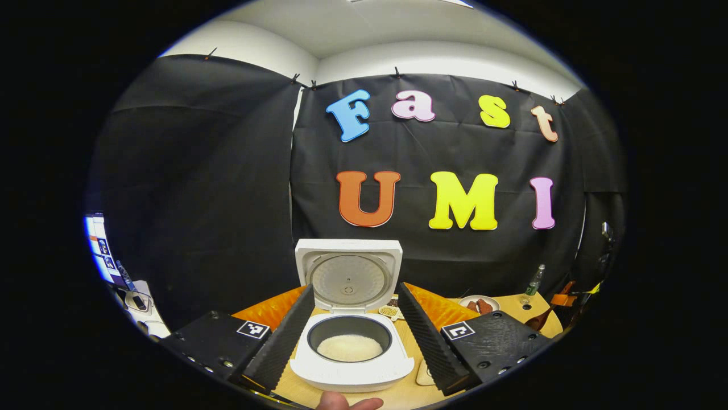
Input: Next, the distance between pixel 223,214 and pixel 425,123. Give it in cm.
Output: Approx. 103.7 cm
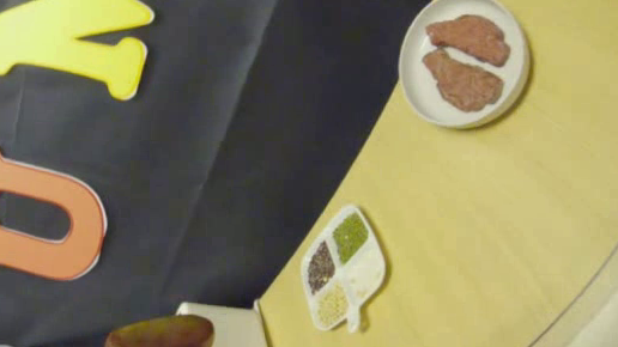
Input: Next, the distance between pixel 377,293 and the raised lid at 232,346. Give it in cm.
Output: Approx. 29.6 cm
